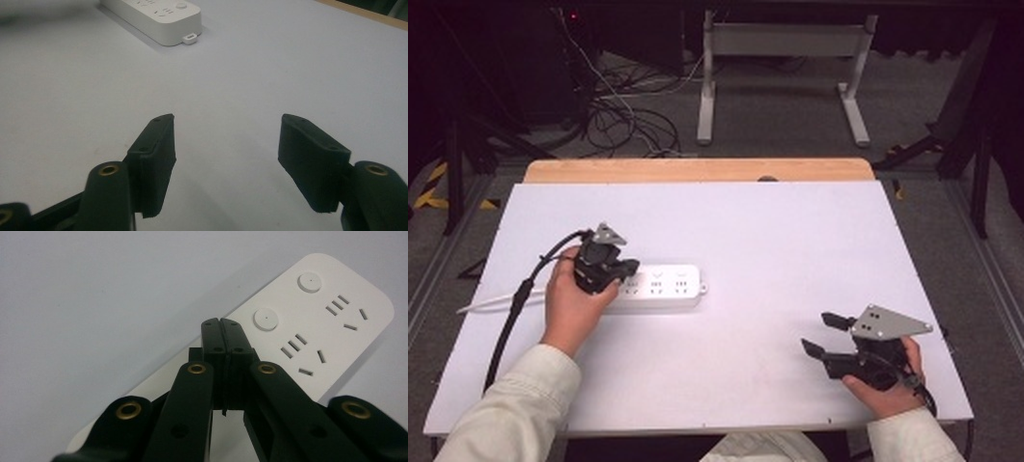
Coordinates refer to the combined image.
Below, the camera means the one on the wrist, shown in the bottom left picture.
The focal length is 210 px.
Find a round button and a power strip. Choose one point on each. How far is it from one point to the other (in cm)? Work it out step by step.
Round button: pixel (265, 319), depth ≈ 12.4 cm
Power strip: pixel (332, 322), depth ≈ 12.6 cm
Gap in the image plane ≈ 4.2 cm
Depth gap = 12.6 − 12.4 = 0.2 cm
Straight-line distance = √(gap in the image plane² + depth gap²) = √(4.2² + 0.2²) = 4.2 cm
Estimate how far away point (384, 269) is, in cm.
18.1
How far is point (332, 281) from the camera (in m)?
0.138
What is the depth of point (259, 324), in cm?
12.2
